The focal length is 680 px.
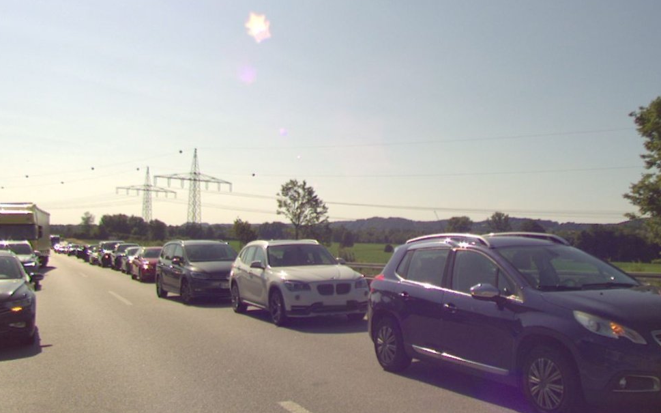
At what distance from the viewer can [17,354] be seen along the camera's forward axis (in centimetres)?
959

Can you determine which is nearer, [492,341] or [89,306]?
[492,341]

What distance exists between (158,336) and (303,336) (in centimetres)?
253

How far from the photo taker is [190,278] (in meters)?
16.9

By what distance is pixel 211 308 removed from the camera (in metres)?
16.7

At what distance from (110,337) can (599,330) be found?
855 cm

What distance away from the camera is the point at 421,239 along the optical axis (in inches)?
306

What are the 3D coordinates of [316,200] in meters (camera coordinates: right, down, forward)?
(-1.44, -0.60, 73.00)

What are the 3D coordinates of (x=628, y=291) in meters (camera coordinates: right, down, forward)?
(2.53, 0.71, 5.68)

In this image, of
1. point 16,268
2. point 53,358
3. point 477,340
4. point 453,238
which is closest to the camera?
point 477,340

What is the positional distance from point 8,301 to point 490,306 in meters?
7.05

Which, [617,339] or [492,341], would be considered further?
[492,341]

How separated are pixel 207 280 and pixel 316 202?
57.2 m

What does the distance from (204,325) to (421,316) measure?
21.7 feet

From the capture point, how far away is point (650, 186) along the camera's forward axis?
90.5 ft

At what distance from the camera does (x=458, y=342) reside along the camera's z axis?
21.6 ft

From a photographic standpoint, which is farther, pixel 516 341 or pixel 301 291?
pixel 301 291

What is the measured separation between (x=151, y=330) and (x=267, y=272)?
2.37 meters

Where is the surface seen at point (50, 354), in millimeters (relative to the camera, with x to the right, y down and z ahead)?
(-3932, 2023, 9564)

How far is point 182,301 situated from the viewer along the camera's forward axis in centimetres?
1737

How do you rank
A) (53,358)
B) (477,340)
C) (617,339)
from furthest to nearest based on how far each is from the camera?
(53,358) → (477,340) → (617,339)

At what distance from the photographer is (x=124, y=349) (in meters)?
10.0

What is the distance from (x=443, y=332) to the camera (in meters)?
6.81
